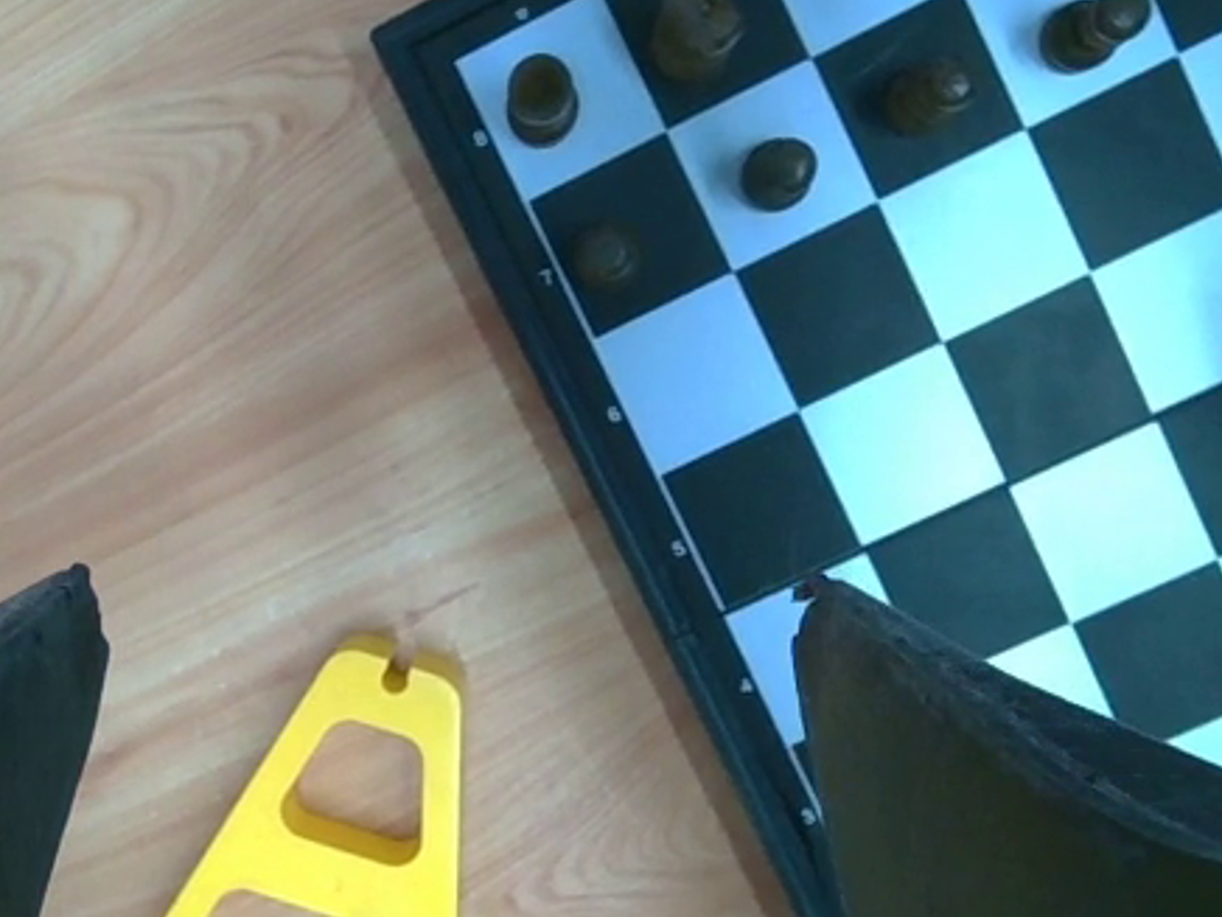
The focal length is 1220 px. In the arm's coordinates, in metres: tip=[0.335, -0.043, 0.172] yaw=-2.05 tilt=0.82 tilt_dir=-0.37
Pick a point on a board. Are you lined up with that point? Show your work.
Board: at (1150, 368)
Spot straight below the gripper: (519, 477)
Error right in the image ≈ 0.144 m
Error up in the image ≈ 0.030 m
Image right, in the arm's axes = (cos(yaw), sin(yaw)) = (cos(-2.05), sin(-2.05)) = (-0.461, -0.887)
Image up, in the arm's axes = (-sin(yaw), cos(yaw)) = (0.887, -0.461)
Move = error right × image right + error up × image up = 0.144 × (-0.461, -0.887) + 0.030 × (0.887, -0.461) = (-0.040, -0.142) m
Goal = tip + move = (0.335, -0.043) + (-0.040, -0.142) = (0.295, -0.185) m
Distance to move = √((-0.040)² + (-0.142)²) = 0.148 m
Lined up (within 0.02 m)? 0.148 ≥ 0.02, so no
